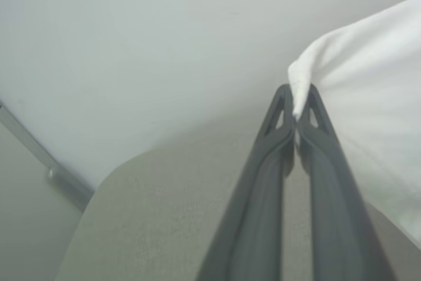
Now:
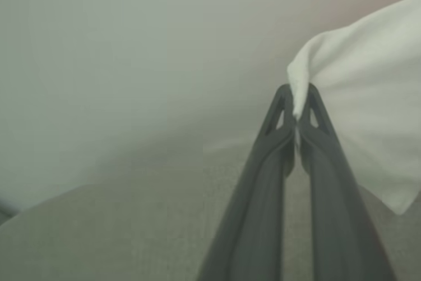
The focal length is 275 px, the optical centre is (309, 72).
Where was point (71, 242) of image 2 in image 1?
[171, 178]
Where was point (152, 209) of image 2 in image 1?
[209, 160]
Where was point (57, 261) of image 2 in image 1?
[166, 185]
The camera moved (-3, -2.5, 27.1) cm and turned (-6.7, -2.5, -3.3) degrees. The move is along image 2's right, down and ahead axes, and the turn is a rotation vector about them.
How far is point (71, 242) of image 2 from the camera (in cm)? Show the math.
In image 1: (171, 178)
Lens distortion: too large to triangulate
Depth: about 20.3 cm
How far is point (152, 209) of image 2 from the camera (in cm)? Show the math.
In image 1: (209, 160)
Lens distortion: small
With the camera's turn undone = (209, 160) rotated by (6.7, 2.5, 3.3) degrees = (221, 119)
Parallax in y = 119 - 209 = -90 px
Pixels from centre = 119 - 72 = 47 px
Depth = (focal length * move down - pixels from centre * move ahead) / parallax = (275 * (-2.5) - 47 * 27.1) / (-90) = (-687.5 - 1273.7) / (-90) = -1961.2 / (-90) = 21.8 cm
